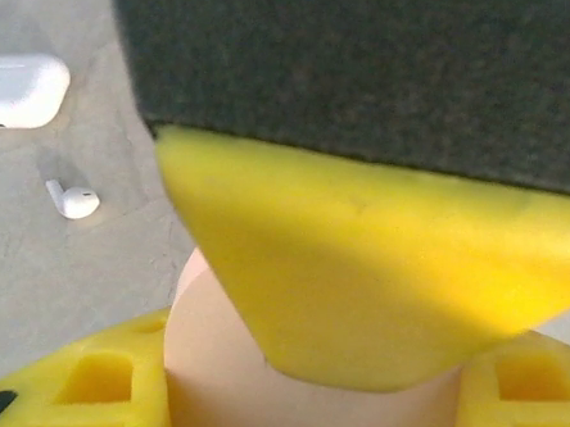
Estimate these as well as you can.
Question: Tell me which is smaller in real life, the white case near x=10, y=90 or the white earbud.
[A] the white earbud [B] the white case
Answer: [A]

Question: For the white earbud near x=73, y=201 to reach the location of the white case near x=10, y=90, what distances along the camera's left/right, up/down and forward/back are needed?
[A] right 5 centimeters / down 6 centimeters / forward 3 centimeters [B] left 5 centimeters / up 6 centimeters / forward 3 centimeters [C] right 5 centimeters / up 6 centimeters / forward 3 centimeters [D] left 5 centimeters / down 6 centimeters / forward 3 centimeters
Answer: [B]

